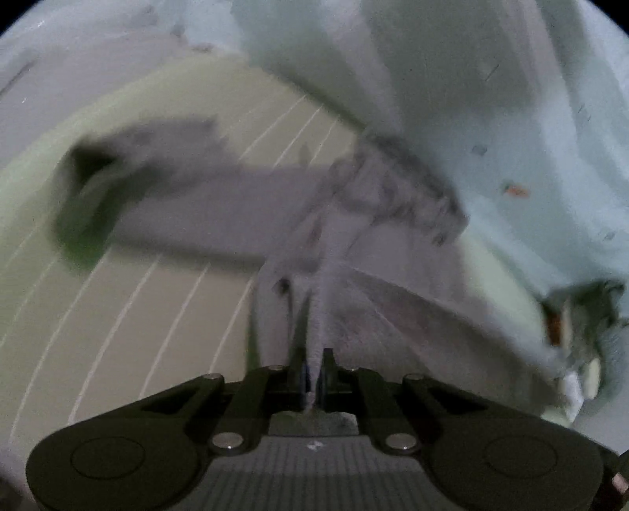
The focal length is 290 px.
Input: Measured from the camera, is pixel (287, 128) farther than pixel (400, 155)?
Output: no
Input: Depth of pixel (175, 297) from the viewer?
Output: around 20.6 centimetres
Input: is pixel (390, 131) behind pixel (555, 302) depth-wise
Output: no
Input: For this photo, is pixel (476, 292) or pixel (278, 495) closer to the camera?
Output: pixel (278, 495)
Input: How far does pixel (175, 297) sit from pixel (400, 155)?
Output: around 46.4 centimetres
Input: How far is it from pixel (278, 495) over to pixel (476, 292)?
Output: around 50.2 centimetres
